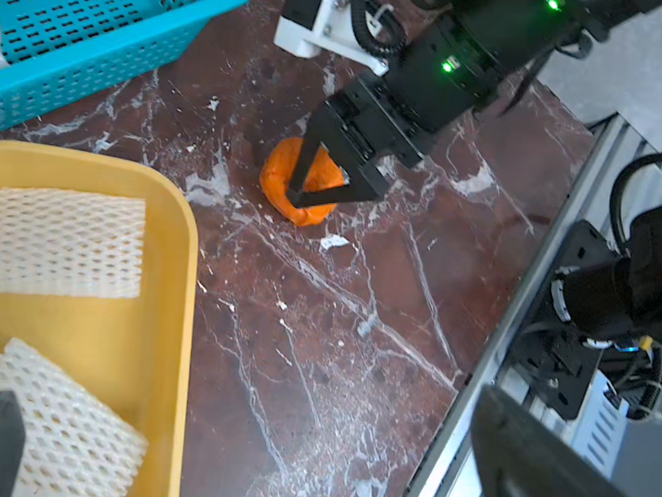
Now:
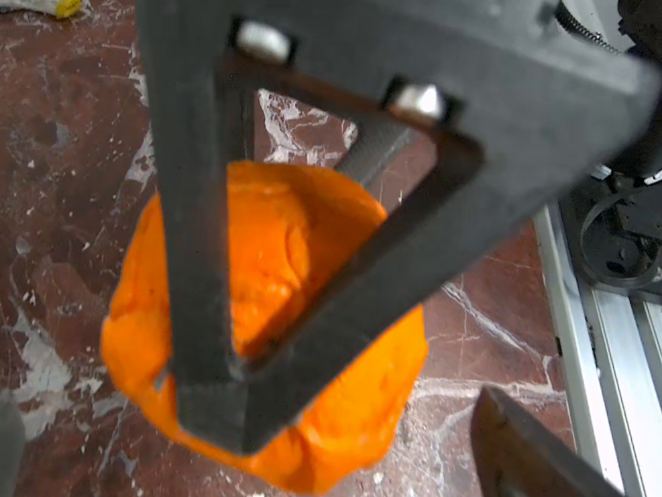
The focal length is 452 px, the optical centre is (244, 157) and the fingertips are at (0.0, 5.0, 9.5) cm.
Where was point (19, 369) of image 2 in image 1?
[209, 173]
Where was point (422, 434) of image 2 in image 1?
[372, 346]
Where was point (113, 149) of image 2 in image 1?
[296, 103]
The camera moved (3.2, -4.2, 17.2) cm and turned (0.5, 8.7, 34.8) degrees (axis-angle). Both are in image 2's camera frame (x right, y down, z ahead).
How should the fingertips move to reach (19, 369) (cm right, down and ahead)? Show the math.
Match in image 1: (209, 173)
Lens distortion: small, but non-square pixels can throw off triangulation
Depth by eye ≈ 20.6 cm
Right of the camera ≈ -10.3 cm
Down from the camera ≈ 9.0 cm
Offset = (right, down, depth) - fingertips = (-10.3, 9.0, 20.6) - (0.0, 5.0, 9.5) = (-10.3, 4.0, 11.1) cm
Between the fingers? no
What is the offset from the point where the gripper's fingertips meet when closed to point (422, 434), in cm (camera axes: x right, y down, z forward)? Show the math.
Match in image 1: (372, 346)
Lens distortion: small
Without the rotation = (372, 346) rotated by (-0.5, -8.7, -34.8) degrees = (386, 259)
Parallax in y = 259 - 434 = -175 px
Pixels from centre = 259 - 157 = 102 px
Depth = (focal length · move down - pixels from centre · move ahead) / parallax = (452 · (-4.2) - 102 · 17.2) / (-175) = (-1898.4 - 1754.4) / (-175) = -3652.8 / (-175) = 20.9 cm
Right of the camera ≈ 8.2 cm
Down from the camera ≈ 12.0 cm
Offset = (right, down, depth) - fingertips = (8.2, 12.0, 20.9) - (0.0, 5.0, 9.5) = (8.2, 7.0, 11.4) cm
Between the fingers? no
